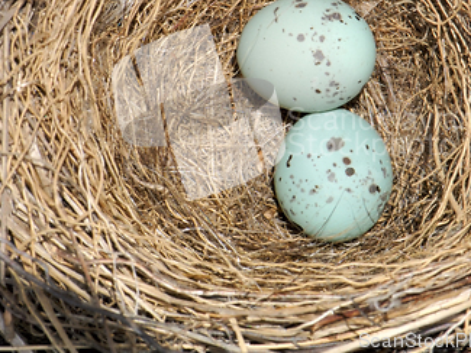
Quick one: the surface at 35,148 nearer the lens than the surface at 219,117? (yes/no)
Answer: Yes
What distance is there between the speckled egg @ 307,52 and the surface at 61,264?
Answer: 0.057 metres
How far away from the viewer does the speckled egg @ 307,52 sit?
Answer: 0.130 metres
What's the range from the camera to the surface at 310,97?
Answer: 0.134 metres
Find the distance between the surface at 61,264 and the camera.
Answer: 0.117 metres
